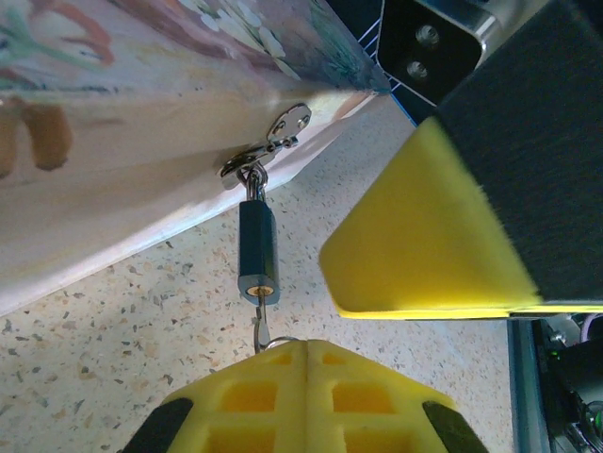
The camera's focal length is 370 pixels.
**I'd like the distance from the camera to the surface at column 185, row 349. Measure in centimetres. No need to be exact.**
approx. 13 centimetres

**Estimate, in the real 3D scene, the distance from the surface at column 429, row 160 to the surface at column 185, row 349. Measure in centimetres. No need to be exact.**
approx. 11 centimetres

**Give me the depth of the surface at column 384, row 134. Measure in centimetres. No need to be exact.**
approx. 46 centimetres

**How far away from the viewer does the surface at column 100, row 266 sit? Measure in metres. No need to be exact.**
approx. 0.12 metres

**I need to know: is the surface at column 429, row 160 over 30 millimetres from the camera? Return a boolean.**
true

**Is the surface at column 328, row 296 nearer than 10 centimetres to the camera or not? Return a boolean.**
false

